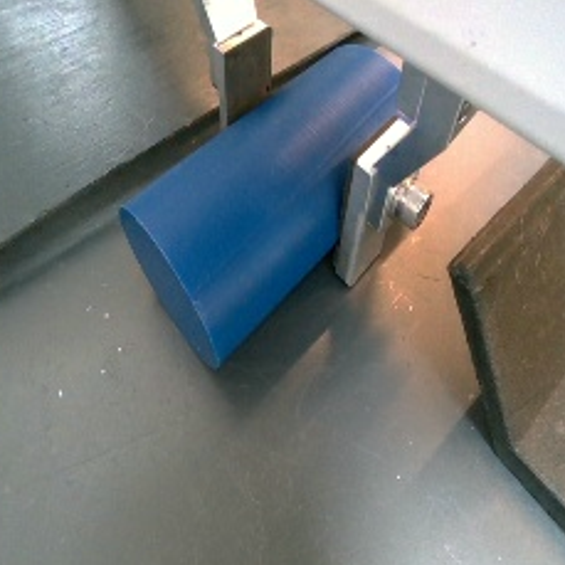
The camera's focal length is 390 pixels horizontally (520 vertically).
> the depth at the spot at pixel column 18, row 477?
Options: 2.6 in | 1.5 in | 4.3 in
4.3 in
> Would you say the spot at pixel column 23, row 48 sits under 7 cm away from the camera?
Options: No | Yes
No
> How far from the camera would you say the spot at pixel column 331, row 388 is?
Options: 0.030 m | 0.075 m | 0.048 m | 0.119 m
0.119 m
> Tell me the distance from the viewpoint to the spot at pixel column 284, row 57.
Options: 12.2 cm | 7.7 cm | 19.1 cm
19.1 cm
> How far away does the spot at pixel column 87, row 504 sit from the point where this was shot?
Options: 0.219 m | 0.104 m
0.104 m
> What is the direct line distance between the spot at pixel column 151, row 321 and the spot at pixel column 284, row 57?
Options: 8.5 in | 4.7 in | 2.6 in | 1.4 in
4.7 in
